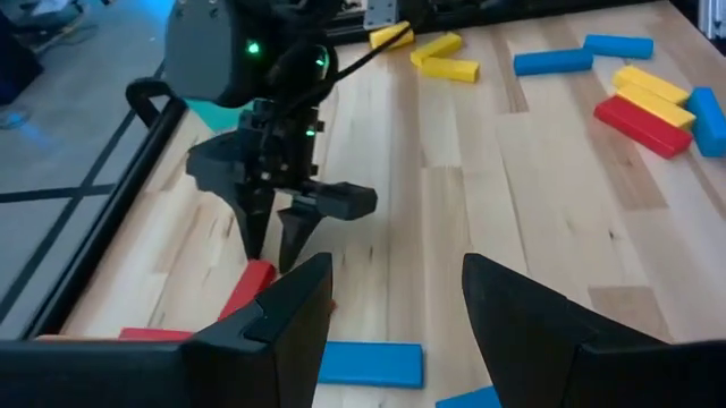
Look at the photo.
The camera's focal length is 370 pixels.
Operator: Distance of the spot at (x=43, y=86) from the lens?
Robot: 9.5 feet.
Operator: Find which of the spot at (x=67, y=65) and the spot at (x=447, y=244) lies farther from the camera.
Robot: The spot at (x=67, y=65).
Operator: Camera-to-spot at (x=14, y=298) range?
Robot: 5.1 feet.
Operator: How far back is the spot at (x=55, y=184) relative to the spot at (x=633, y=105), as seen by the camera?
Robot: 5.4 feet.
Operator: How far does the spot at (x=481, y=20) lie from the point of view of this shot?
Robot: 1.9 feet.
